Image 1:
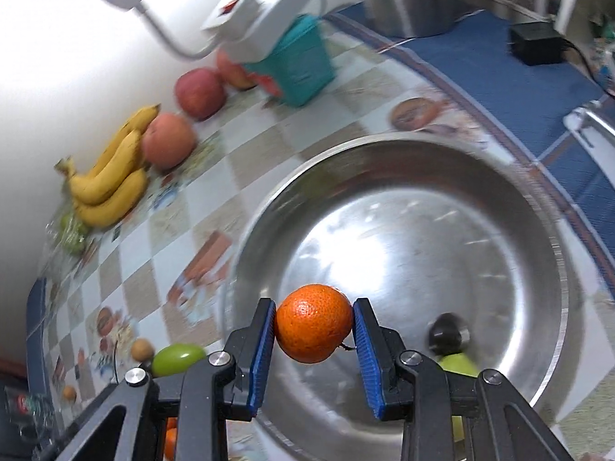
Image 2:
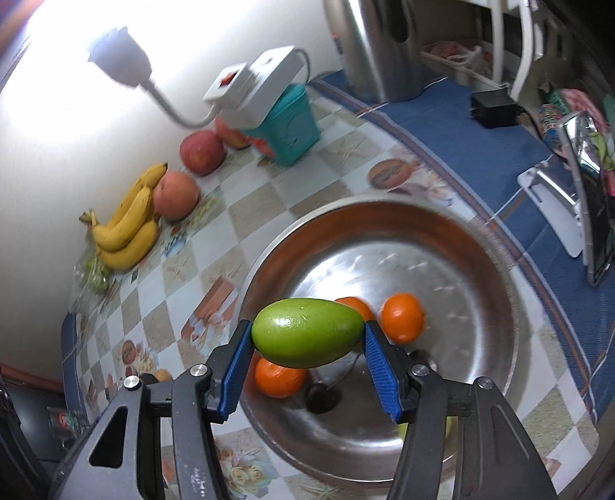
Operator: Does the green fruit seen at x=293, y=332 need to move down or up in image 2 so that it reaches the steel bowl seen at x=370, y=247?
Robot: Up.
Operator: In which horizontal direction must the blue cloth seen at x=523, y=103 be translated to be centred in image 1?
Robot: Left.
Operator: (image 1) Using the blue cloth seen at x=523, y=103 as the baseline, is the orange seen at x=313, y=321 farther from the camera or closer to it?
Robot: Closer.
